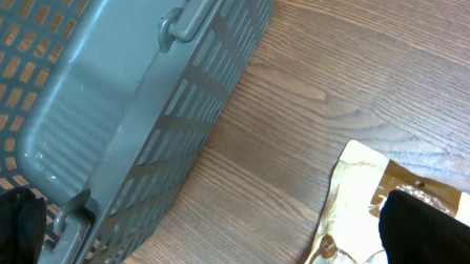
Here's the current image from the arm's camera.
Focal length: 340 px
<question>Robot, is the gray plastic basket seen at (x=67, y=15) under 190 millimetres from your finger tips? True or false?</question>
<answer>false</answer>
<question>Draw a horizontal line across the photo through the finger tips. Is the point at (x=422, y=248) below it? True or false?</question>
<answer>true</answer>
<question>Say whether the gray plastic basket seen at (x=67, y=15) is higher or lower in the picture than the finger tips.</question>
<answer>higher</answer>
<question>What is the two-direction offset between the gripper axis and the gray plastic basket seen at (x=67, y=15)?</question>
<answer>left: 175 millimetres, down: 36 millimetres</answer>
